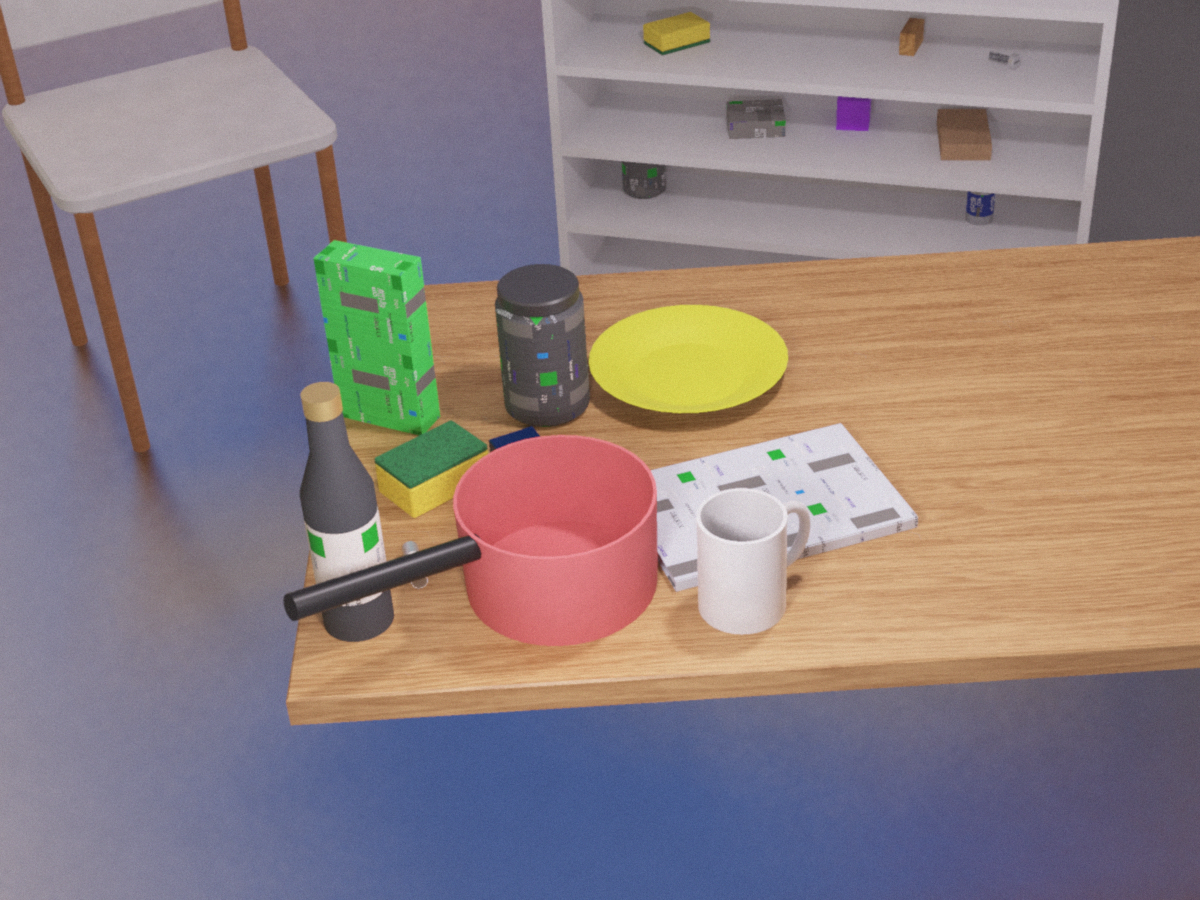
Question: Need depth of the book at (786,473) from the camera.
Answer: 1.60 m.

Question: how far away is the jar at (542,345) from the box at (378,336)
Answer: 0.16 m.

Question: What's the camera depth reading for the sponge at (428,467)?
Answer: 1.59 m.

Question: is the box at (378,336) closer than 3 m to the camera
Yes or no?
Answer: Yes.

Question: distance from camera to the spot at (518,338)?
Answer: 1.64 m.

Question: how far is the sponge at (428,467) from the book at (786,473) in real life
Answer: 0.33 m.

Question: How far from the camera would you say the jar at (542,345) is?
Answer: 1.64 m.

